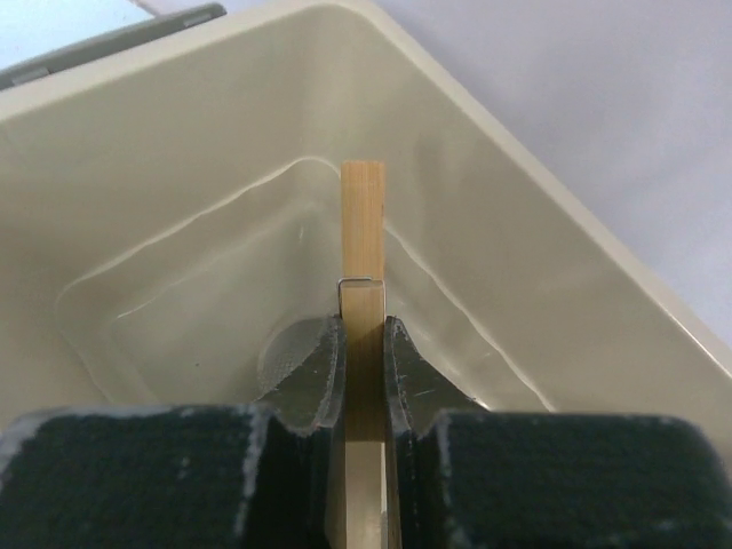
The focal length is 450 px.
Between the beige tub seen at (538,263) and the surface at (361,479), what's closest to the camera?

The surface at (361,479) is nearer.

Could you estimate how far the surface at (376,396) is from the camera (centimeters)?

It's roughly 12.7 centimeters from the lens.

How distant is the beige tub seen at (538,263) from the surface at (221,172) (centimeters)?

approx 17.1 centimeters

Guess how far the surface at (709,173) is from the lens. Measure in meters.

It's 0.234 meters away.

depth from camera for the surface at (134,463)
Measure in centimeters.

Approximately 3.2 centimeters.

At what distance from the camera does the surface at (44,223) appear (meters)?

Its depth is about 0.184 meters.

